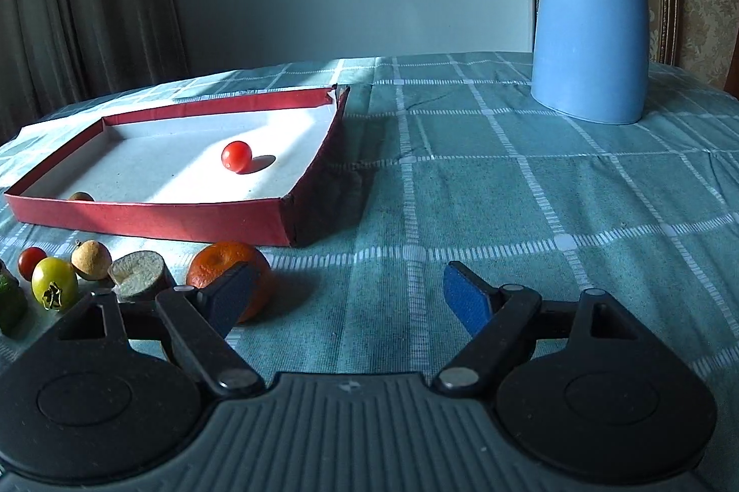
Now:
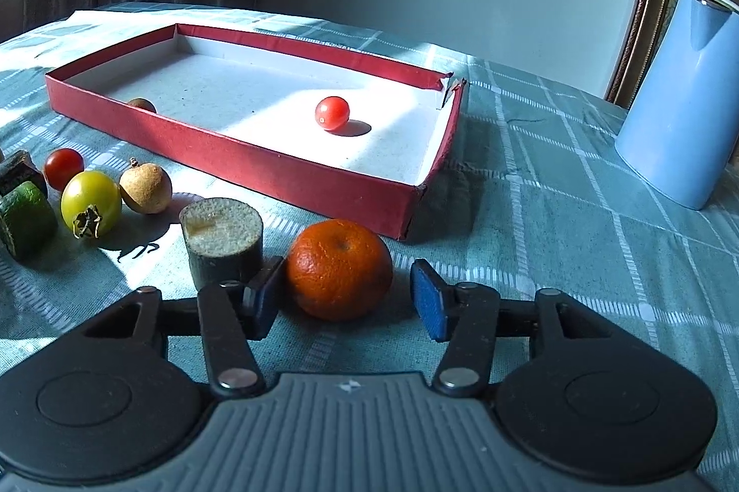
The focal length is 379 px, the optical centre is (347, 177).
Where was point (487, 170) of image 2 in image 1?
[379, 161]
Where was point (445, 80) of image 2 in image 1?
[332, 92]
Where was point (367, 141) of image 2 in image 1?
[269, 171]
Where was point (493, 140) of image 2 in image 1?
[390, 130]
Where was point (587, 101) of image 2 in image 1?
[501, 59]
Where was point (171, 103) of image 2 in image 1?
[108, 189]
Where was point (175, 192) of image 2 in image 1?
[117, 258]
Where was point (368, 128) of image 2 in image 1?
[272, 158]
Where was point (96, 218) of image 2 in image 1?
[57, 291]
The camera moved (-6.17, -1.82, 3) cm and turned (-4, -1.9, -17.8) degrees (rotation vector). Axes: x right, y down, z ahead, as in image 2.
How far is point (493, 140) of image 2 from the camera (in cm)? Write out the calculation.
Match in image 1: (390, 130)
Lens distortion: too large to triangulate
Estimated depth ~ 31.3 cm
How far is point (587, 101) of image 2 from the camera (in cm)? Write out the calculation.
Match in image 1: (501, 59)
Lens distortion: too large to triangulate
Estimated depth ~ 51.0 cm
